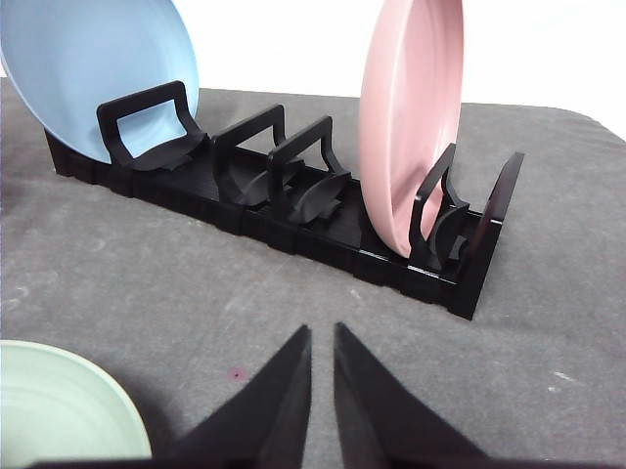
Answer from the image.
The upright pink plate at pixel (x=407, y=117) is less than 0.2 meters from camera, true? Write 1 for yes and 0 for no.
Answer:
0
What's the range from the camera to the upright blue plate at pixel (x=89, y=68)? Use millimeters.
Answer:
407 millimeters, roughly.
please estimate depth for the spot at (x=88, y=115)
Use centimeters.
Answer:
Roughly 40.3 centimeters from the viewpoint.
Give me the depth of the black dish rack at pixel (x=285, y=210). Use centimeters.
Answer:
The depth is 34.8 centimeters.
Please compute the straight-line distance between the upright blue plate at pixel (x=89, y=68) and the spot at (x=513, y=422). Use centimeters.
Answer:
Around 43.7 centimeters, point to point.
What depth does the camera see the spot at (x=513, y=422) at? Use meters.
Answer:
Depth: 0.237 meters.
